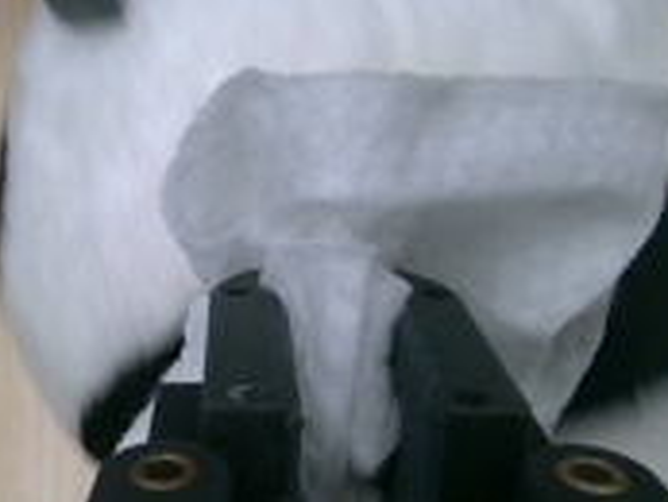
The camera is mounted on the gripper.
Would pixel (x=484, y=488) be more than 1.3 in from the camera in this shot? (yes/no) Yes.
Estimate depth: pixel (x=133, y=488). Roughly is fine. 0.06 m.
